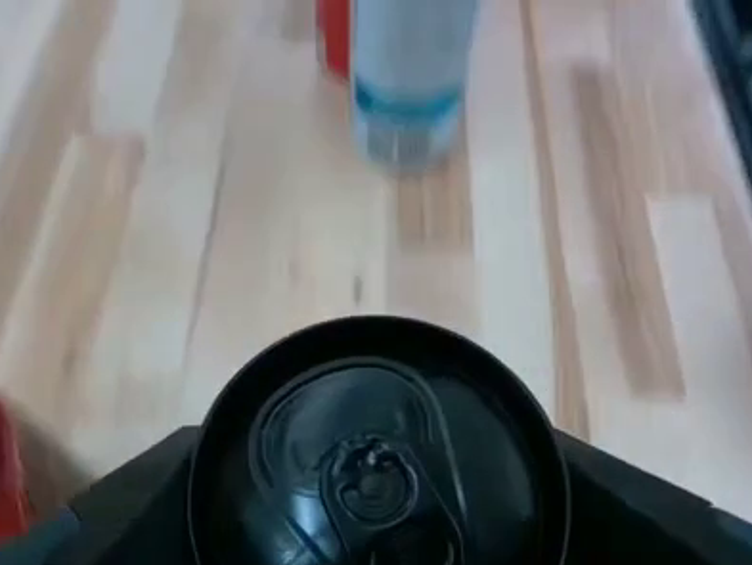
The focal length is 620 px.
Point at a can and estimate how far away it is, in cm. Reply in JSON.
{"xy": [412, 35], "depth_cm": 25.7}
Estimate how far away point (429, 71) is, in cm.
27.3
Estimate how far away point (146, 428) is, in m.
0.268
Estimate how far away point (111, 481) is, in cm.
8.2
